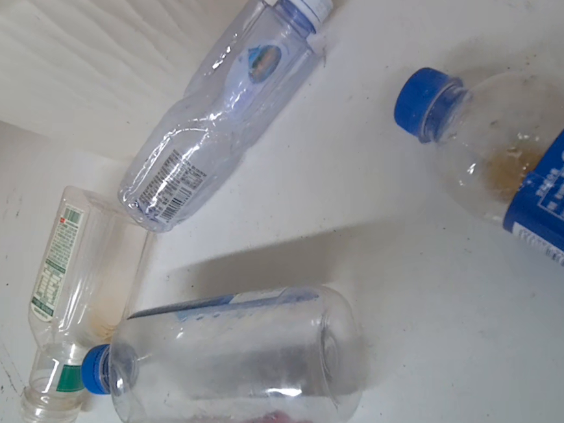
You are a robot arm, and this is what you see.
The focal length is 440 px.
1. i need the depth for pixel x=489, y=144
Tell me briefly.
By my estimate, pixel x=489, y=144 is 185 mm from the camera.
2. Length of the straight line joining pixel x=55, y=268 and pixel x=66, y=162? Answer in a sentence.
Measured in 3D, the distance from pixel x=55, y=268 to pixel x=66, y=162 is 161 mm.
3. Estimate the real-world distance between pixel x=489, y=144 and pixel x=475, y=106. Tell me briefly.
The Euclidean distance from pixel x=489, y=144 to pixel x=475, y=106 measures 17 mm.
